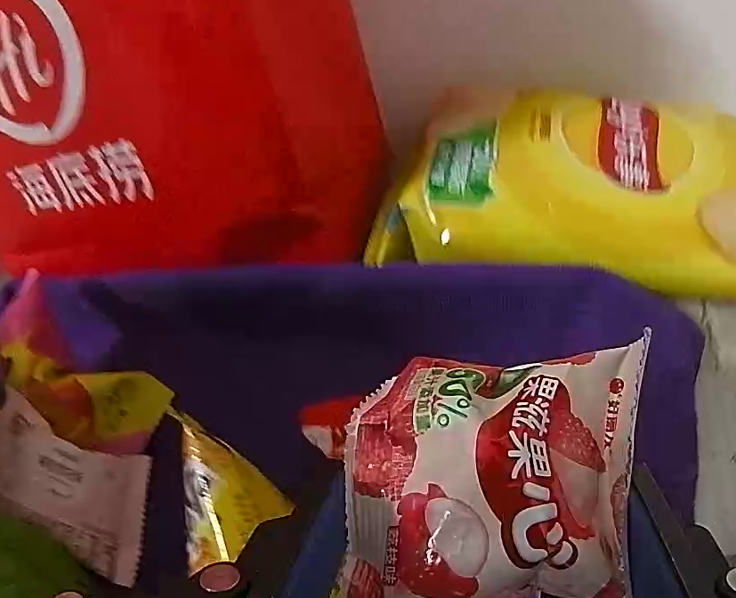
1. What's the straight distance from the surface at (108,113) over to the surface at (194,206)? I need it in centimetres.
Roughly 5.3 cm in a straight line.
2. Straight-line distance, the surface at (391,317) to the surface at (665,295)? I need it in centimetres.
They're about 11.1 cm apart.
3. At what distance from the camera does the surface at (108,113) appear? I need it in centimetres.
18.3 cm.
4. What's the depth to the surface at (391,317)? I need it in centimetres.
Somewhere near 20.8 cm.
5. What's the camera's distance to the surface at (194,206)? I need it in centimetres.
About 21.2 cm from the camera.
6. In terms of distance from the camera, does the surface at (679,214) exceed the surface at (125,209)?
No
7. How far from the camera would you say the surface at (698,235) is? I need it in centimetres.
Looks like 18.8 cm.
